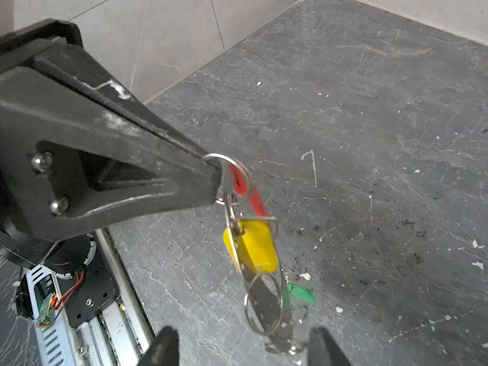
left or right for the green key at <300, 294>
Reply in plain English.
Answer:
With the gripper as reference, the green key at <300, 294> sits to the right.
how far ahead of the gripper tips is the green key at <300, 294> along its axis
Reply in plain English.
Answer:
In the pointing direction, the distance still to close between the jaws and the green key at <300, 294> is 0.200 meters.
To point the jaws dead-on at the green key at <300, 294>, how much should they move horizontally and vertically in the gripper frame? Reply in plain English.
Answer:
The sideways and vertical offset from the gripper's axis to the green key at <300, 294> is 0.071 meters right and 0.207 meters down.
